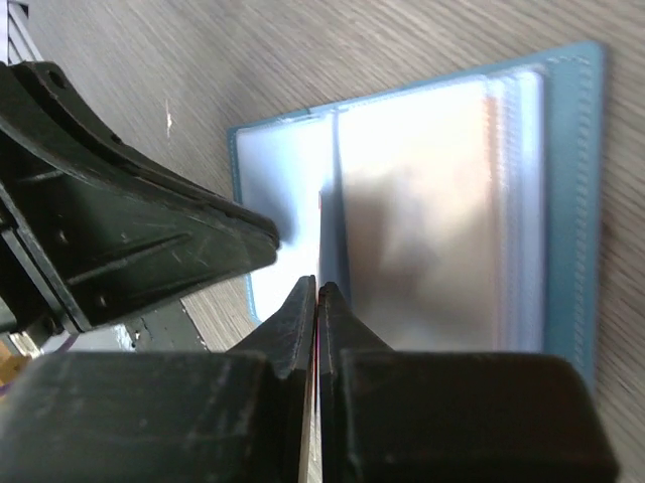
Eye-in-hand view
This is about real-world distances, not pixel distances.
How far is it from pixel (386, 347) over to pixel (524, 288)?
0.050 meters
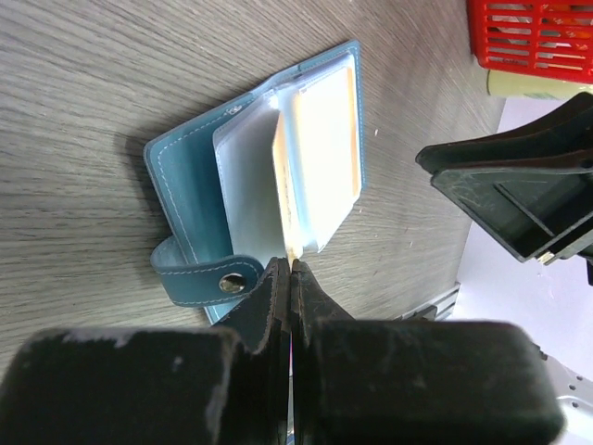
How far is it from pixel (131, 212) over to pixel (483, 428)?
0.133 meters
